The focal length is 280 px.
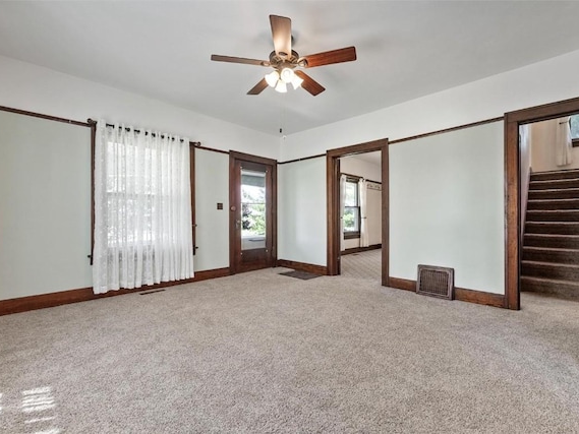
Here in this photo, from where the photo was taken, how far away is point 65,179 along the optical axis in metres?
3.35

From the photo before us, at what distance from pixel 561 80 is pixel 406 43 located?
1651 millimetres

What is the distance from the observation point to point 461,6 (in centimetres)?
216

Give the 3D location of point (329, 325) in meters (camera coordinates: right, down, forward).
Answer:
(0.37, 1.01, 2.61)

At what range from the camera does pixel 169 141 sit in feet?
13.4

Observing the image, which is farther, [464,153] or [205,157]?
[205,157]

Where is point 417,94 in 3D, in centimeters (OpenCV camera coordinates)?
(169, -162, 370)

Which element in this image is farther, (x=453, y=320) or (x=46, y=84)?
(x=46, y=84)

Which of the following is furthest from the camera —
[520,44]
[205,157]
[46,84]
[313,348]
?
[205,157]

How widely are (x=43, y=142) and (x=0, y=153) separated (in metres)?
0.38

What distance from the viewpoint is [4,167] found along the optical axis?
2.99m

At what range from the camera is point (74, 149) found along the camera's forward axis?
3.42 metres

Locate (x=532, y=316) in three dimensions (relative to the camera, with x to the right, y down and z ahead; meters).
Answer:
(2.44, 1.00, 2.79)

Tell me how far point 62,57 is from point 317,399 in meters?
3.90

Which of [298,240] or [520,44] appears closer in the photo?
[520,44]

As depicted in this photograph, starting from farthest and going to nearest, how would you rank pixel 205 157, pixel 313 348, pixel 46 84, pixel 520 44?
pixel 205 157 > pixel 46 84 > pixel 520 44 > pixel 313 348

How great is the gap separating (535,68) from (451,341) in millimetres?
2926

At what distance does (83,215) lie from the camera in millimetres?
3475

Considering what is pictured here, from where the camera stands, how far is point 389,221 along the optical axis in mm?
4098

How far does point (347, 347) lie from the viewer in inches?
86.1

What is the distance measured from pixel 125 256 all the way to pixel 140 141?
1517 mm

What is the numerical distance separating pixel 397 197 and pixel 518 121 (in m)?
1.57

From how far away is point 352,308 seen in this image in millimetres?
3107
